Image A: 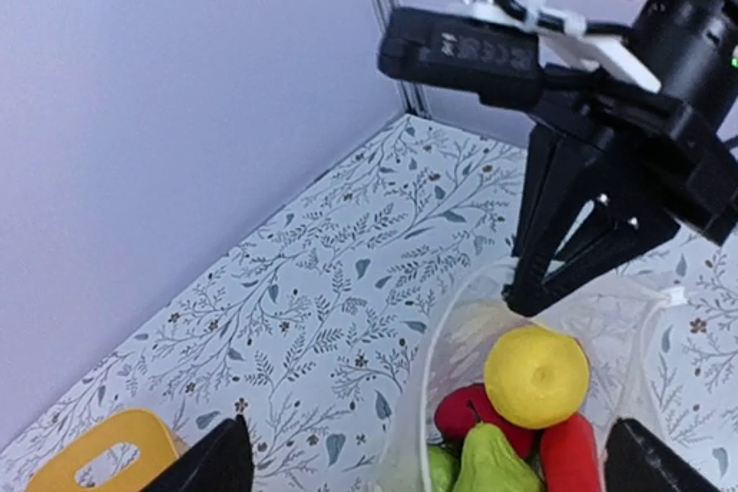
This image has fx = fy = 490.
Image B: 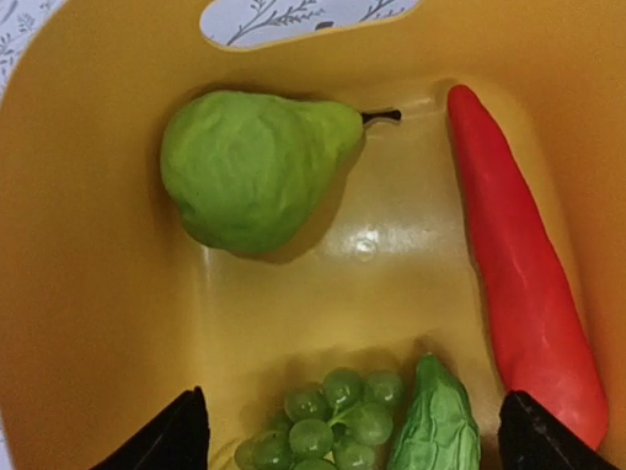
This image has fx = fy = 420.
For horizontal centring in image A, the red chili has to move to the left.
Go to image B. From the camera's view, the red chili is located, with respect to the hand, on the right.
